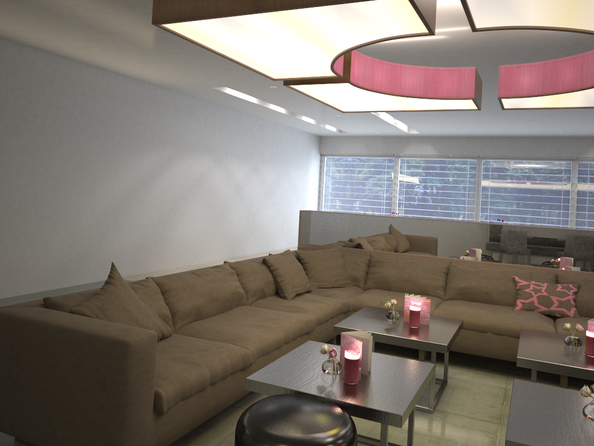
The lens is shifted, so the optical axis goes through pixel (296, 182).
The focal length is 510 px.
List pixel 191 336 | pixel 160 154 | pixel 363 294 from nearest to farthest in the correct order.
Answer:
pixel 191 336 < pixel 363 294 < pixel 160 154

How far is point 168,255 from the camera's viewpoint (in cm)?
724

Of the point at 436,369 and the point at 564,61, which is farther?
the point at 436,369

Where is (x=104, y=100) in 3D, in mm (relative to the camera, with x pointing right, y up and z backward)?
(-2279, 966, -6061)

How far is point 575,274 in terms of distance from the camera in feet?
13.3

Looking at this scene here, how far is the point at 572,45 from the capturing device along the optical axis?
4170 millimetres

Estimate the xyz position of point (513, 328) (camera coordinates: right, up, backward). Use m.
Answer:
(1.46, -0.98, -3.45)

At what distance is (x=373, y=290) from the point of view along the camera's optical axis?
4285 mm

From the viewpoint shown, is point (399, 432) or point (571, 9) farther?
point (399, 432)

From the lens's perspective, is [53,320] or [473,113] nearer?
[53,320]

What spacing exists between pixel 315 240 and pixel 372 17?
3.20 meters

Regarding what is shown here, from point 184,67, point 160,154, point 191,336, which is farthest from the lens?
point 160,154

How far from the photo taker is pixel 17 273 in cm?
514

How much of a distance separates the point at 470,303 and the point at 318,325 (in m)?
1.30

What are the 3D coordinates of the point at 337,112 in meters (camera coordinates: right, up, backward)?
(0.66, 1.13, -8.35)

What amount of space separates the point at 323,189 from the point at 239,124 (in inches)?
151

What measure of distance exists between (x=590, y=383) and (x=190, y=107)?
595 centimetres

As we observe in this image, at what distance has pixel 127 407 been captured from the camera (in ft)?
6.15

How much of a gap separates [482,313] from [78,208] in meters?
4.39

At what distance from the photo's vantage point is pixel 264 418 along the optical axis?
1.71 meters

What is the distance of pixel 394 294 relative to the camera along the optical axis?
13.8ft

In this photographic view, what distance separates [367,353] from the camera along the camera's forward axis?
2.24m

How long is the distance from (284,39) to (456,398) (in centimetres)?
233
